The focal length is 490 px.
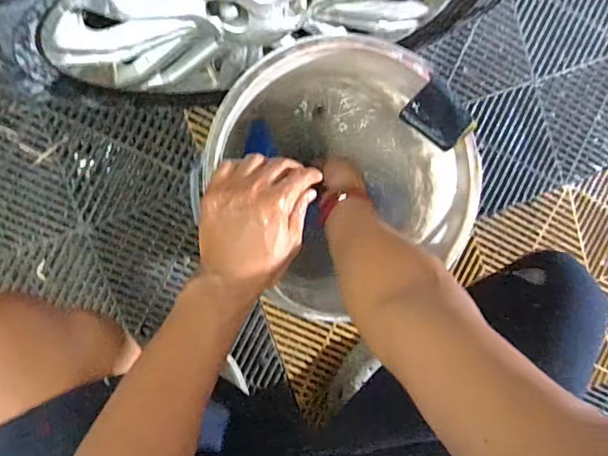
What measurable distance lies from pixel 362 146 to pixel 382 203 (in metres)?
0.088

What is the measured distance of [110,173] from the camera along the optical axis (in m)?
0.763

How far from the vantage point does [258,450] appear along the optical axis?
2.599 feet

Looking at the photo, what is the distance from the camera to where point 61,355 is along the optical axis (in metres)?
0.445

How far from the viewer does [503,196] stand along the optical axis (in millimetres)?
872

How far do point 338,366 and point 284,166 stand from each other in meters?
0.471

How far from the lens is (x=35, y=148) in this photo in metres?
0.746

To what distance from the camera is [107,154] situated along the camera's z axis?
2.489 feet

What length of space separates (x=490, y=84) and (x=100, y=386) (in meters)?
0.758

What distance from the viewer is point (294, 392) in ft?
2.721

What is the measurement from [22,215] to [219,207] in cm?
45.7

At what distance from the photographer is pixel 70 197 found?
2.495 feet

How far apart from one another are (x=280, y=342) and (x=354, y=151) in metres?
0.348

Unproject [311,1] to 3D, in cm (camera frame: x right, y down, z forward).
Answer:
(0.8, -23.1, 49.6)

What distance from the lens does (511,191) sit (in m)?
0.870

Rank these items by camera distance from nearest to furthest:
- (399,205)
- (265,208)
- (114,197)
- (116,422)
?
(116,422) < (265,208) < (399,205) < (114,197)

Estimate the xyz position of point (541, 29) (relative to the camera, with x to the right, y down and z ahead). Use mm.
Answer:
(421, -352, 852)

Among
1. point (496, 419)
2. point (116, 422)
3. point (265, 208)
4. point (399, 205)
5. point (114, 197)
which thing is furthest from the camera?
point (114, 197)

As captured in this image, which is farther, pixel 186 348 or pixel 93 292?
pixel 93 292

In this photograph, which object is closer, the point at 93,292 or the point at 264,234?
the point at 264,234

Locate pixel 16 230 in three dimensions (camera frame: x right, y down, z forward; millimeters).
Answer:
(-431, 3, 747)

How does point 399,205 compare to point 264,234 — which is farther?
point 399,205

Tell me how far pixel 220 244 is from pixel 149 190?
371 millimetres
